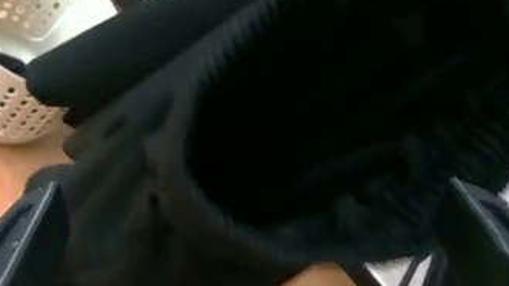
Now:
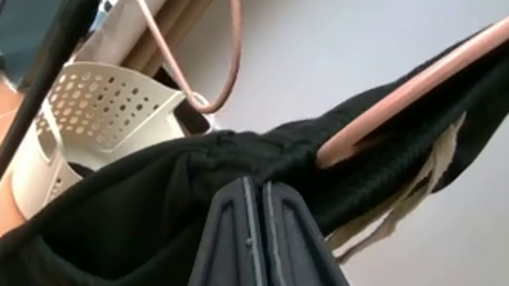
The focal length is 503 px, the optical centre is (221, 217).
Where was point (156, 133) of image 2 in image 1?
[88, 16]
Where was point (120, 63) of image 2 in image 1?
out of view
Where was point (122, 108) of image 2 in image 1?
out of view
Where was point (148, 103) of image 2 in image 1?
out of view
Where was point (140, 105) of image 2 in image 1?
out of view
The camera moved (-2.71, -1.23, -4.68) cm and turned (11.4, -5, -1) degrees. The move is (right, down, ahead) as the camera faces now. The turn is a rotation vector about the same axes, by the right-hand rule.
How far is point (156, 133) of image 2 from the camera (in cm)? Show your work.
In image 1: (88, 16)
Lens distortion: small
Corrected for the turn = (88, 16) rotated by (-11.4, 5, 1) degrees = (143, 126)
Shift in x = 143 − 156 = -13 px
Pixels from centre = 143 − 221 = -78 px
Depth = (focal length × move right − pixels from centre × move ahead) / shift = (503 × (-2.71) − (-78) × (-4.68)) / (-13) = (-1363.13 − 365.04) / (-13) = -1728.17 / (-13) = 132.9 cm
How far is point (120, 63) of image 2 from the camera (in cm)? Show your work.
In image 1: out of view, so can't triangulate
Depth by eye ≈ 141.9 cm
